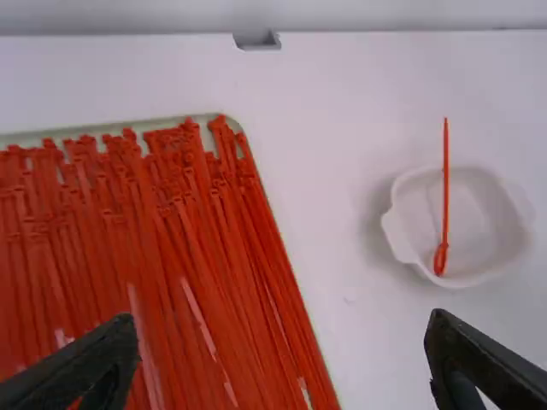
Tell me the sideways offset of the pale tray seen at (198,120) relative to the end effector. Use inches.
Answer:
3.6 to the left
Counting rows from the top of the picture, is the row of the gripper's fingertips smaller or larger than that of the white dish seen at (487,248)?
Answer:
Larger
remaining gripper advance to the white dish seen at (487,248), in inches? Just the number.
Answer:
11.6
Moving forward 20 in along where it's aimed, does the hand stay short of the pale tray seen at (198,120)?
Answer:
No
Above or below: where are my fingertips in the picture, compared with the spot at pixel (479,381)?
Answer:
Above
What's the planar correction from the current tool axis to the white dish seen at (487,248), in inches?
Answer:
10.6 to the right, 6.5 down
